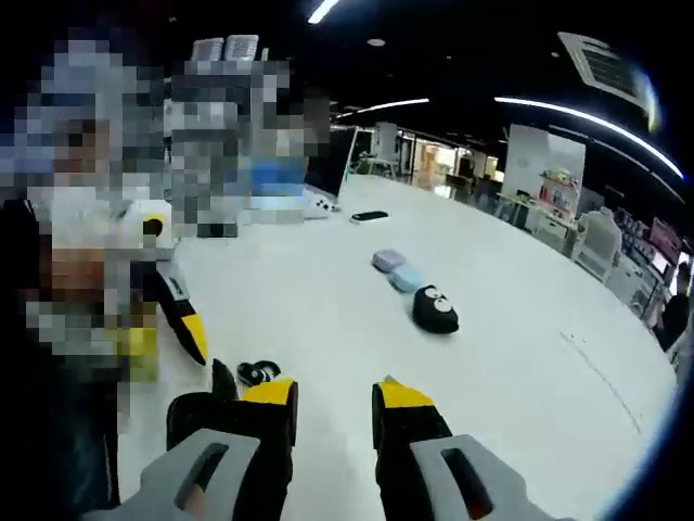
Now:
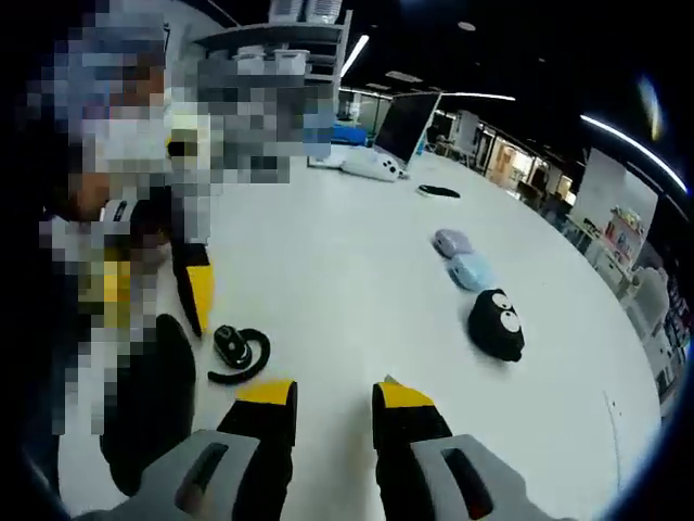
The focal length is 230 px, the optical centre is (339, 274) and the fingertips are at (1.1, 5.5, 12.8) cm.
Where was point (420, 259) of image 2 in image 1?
[362, 280]
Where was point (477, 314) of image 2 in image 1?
[417, 306]
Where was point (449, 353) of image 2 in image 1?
[403, 339]
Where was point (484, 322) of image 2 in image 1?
[423, 311]
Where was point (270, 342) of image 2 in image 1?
[277, 366]
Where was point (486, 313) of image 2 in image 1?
[423, 304]
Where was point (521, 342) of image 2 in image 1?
[455, 317]
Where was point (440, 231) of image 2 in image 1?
[377, 253]
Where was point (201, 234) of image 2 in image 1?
[182, 292]
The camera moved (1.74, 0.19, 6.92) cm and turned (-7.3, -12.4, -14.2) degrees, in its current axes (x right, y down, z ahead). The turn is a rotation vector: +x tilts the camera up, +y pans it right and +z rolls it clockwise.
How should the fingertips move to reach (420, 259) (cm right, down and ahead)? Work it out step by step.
Same point in image 1: (362, 280)
Lens distortion: small
With the camera's turn undone = (362, 280) rotated by (7.3, 12.4, 14.2) degrees = (415, 263)
Disparity in x = 415 - 420 = -5 px, too small to triangulate
Depth by eye ~ 25.3 cm
Right of the camera ~ 9.4 cm
Down from the camera ~ -1.7 cm
From the fingertips = (right, down, depth) - fingertips = (9.4, -1.7, 25.3) - (1.1, 5.5, 12.8) = (8.3, -7.2, 12.5) cm
Between the fingers? no
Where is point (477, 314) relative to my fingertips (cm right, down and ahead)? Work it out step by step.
Same point in image 1: (417, 306)
Lens distortion: too large to triangulate
Depth by eye ~ 17.1 cm
Right of the camera ~ 12.0 cm
Down from the camera ~ 3.5 cm
From the fingertips = (right, down, depth) - fingertips = (12.0, 3.5, 17.1) - (1.1, 5.5, 12.8) = (10.9, -2.0, 4.3) cm
Between the fingers? no
